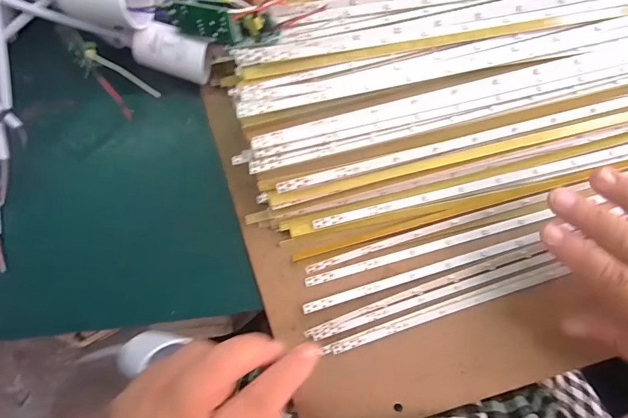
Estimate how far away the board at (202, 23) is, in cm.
23.2
